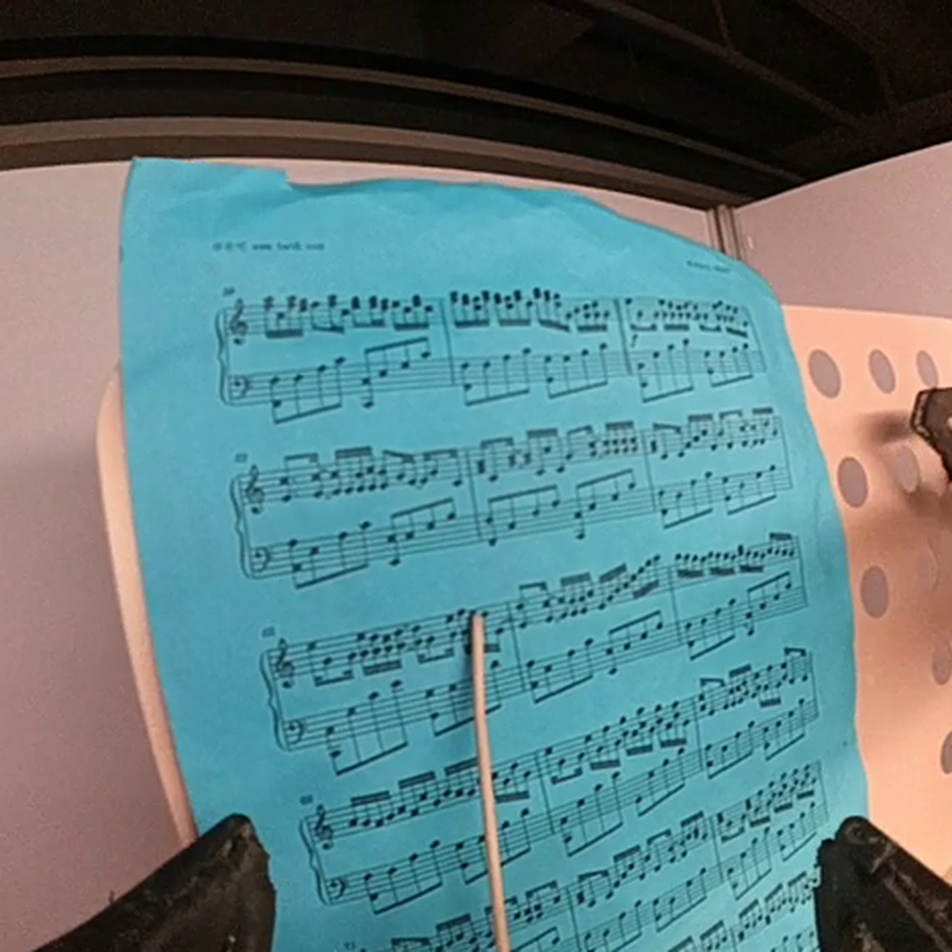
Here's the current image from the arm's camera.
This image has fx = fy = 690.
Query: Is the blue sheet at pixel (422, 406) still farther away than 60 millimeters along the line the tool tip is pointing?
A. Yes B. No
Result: A
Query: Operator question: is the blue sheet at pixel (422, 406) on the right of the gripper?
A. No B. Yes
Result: A
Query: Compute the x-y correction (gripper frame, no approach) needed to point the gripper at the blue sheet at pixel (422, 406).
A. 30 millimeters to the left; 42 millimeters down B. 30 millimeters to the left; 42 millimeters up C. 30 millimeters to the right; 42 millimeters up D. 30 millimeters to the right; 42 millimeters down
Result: B
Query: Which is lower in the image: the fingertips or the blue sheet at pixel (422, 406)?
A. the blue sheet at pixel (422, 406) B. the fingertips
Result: B
